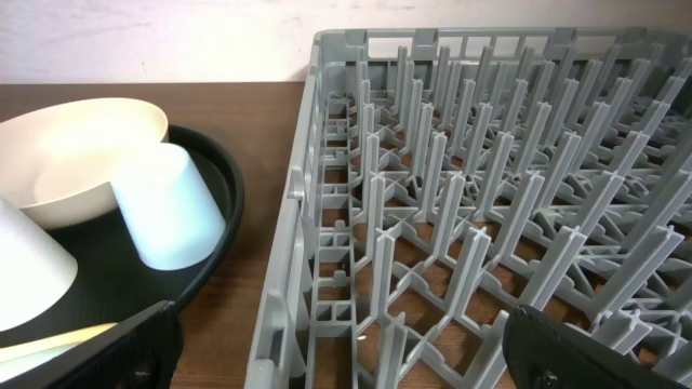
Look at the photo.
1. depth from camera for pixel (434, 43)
47.9 centimetres
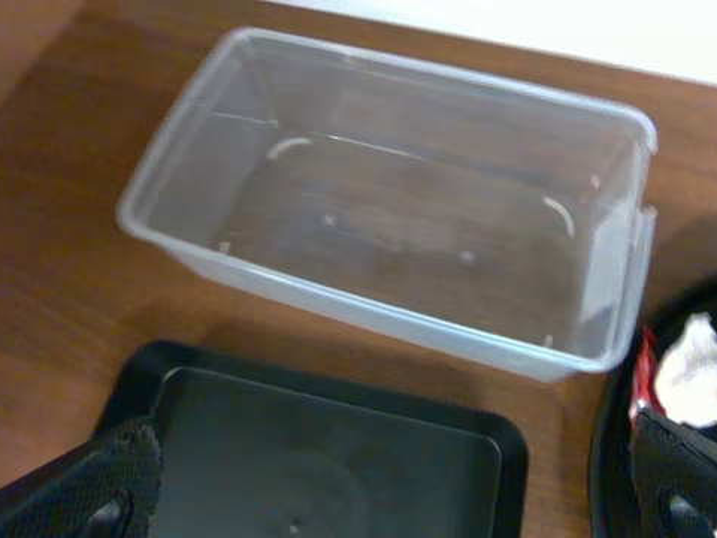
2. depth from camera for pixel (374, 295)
38.0 centimetres
